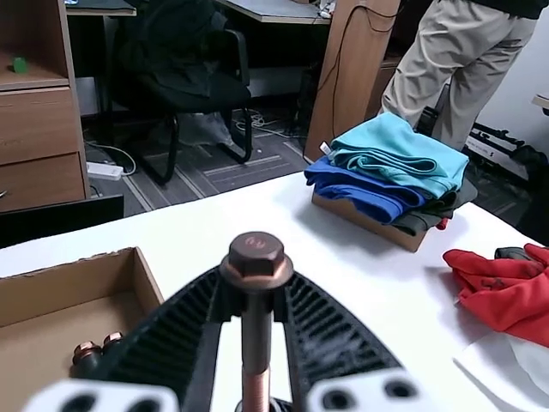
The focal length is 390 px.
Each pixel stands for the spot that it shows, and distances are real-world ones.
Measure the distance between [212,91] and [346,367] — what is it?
1.32 metres

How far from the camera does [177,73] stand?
1.35 m

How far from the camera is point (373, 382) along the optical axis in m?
0.08

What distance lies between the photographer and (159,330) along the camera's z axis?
0.09 m

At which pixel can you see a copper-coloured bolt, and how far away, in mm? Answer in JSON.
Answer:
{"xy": [255, 255], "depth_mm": 113}

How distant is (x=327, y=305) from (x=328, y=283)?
11.84 inches

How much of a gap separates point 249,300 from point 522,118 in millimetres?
2167

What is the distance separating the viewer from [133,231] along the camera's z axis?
1.308 ft

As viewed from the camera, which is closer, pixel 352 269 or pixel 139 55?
pixel 352 269

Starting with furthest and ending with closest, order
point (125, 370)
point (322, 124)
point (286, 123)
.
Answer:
point (286, 123)
point (322, 124)
point (125, 370)

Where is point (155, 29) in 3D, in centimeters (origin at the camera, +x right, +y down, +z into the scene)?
(-37.6, -57.9, 131.9)

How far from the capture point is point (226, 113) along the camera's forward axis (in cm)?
156.0

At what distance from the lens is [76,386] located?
0.07m

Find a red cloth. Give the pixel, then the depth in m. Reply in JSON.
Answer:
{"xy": [502, 287], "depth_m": 0.367}

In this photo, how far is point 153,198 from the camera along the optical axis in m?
1.29

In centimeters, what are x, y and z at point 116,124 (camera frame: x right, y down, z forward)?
(-58.9, -29.9, 152.6)

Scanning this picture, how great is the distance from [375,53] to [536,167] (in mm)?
1089

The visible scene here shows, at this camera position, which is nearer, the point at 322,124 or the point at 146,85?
the point at 146,85

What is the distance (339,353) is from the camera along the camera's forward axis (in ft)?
0.28
